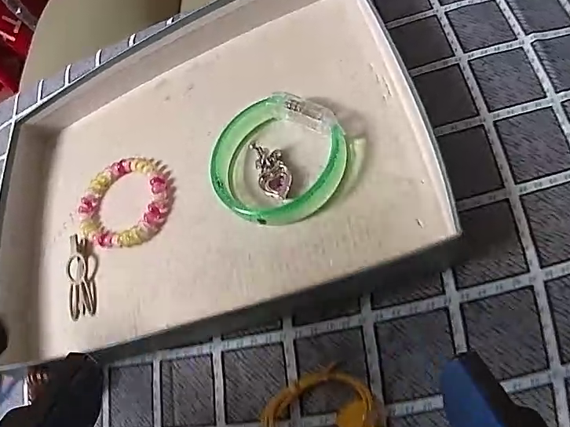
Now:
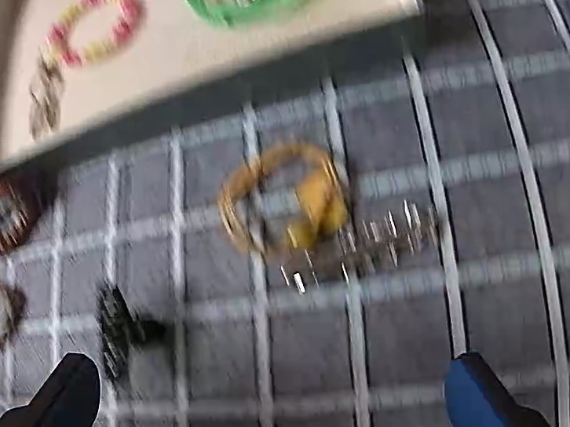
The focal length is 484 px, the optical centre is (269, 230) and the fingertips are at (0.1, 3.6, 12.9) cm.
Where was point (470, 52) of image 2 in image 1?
[507, 254]
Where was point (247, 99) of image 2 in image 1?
[286, 314]
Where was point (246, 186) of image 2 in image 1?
[288, 409]
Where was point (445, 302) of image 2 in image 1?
out of view
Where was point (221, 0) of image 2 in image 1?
[251, 190]
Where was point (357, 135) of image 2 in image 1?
[393, 352]
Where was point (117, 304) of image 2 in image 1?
out of view
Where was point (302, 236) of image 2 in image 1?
out of view
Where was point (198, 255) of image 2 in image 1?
out of view
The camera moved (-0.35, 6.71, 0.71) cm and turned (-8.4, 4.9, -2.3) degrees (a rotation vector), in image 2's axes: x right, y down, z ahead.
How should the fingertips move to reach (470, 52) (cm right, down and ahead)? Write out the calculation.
Same point in image 1: (507, 254)
Lens distortion: too large to triangulate
Depth: about 19.7 cm
Right of the camera: about 9.2 cm
Down from the camera: about -8.1 cm
From the fingertips = (right, down, depth) - fingertips = (9.2, -8.1, 19.7) - (0.1, 3.6, 12.9) = (9.1, -11.7, 6.8) cm
Is that point where the fingertips would close? no
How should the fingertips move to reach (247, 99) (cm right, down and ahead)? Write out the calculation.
Same point in image 1: (286, 314)
Lens distortion: small
Corrected for the turn = (286, 314) rotated by (8.4, -4.9, 2.3) degrees = (243, 242)
Parallax in y = 242 - 99 = 143 px
Pixels from centre = 242 - 230 = 12 px
Depth = (focal length * move down - pixels from centre * move ahead) / parallax = (484 * 6.71 - 12 * 0.71) / 143 = (3247.64 - 8.52) / 143 = 3239.12 / 143 = 22.7 cm
Right of the camera: about -1.1 cm
Down from the camera: about -6.3 cm
From the fingertips = (right, down, depth) - fingertips = (-1.1, -6.3, 22.7) - (0.1, 3.6, 12.9) = (-1.2, -9.9, 9.8) cm
Is that point where the fingertips would close? no
